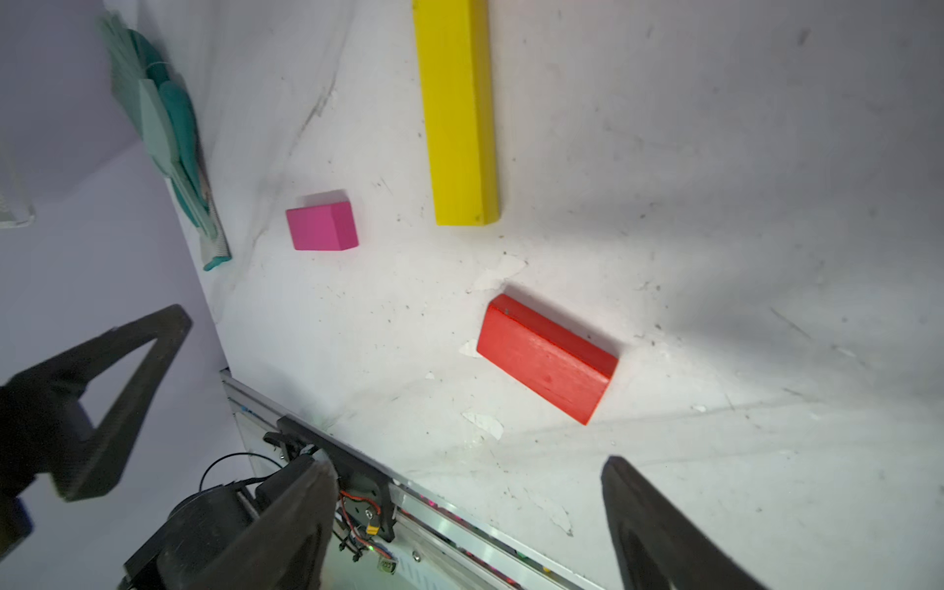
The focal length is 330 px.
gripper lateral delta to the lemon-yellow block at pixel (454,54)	0.6 cm to the left.
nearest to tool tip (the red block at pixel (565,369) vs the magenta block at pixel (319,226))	The red block.
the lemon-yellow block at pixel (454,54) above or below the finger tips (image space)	Above.
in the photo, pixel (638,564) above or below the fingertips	Below.
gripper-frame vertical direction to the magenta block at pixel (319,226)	Up.
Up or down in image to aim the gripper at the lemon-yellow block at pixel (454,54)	Up.
